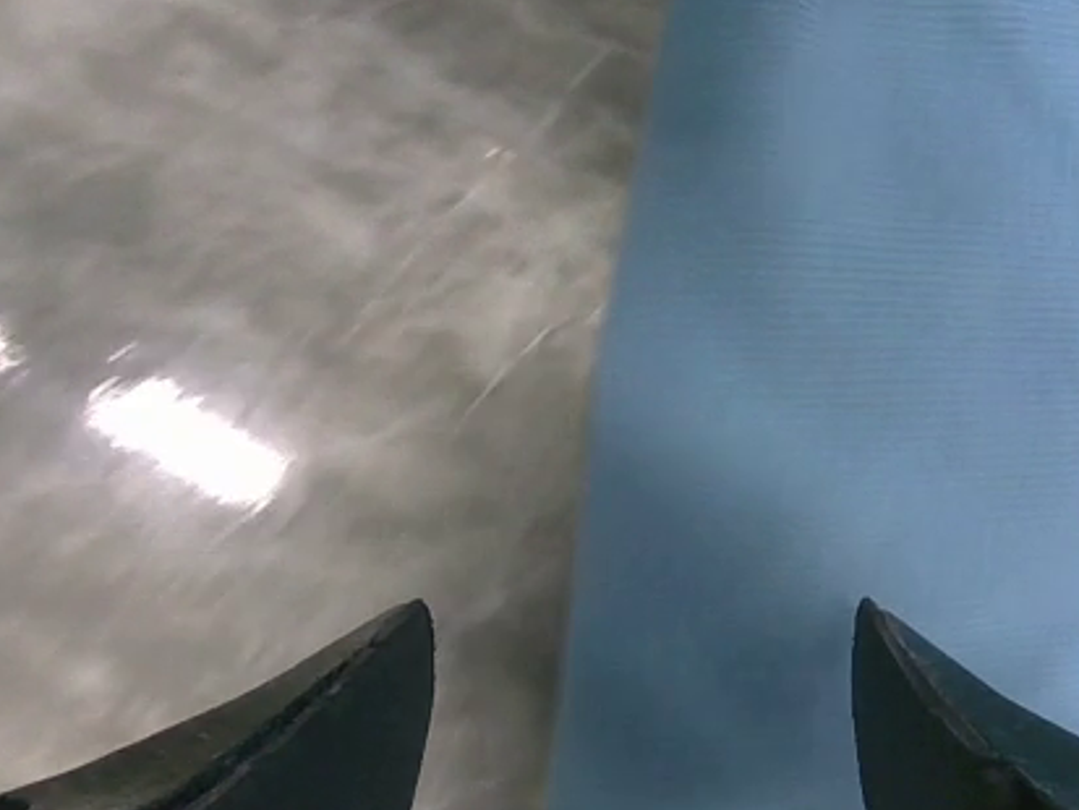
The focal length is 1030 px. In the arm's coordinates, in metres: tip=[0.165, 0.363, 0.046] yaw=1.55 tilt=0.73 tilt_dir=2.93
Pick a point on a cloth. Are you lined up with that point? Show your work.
Cloth: at (1051, 317)
Spot straight below the gripper: (613, 581)
Error right in the picture ≈ 0.081 m
Error up in the picture ≈ 0.047 m
Picture right, in the arm's axes = (cos(yaw), sin(yaw)) = (cos(1.55), sin(1.55)) = (0.021, 1.000)
Picture up, in the arm's axes = (-sin(yaw), cos(yaw)) = (-1.000, 0.021)
Move = error right * picture right + error up * picture up = 0.081 * (0.021, 1.000) + 0.047 * (-1.000, 0.021) = (-0.045, 0.082) m
New position = tip + move = (0.165, 0.363) + (-0.045, 0.082) = (0.120, 0.445) m
Length of the move = sqrt((-0.045)^2 + 0.082^2) = 0.094 m
Lined up (within 0.02 m)? 0.094 >= 0.02, so no
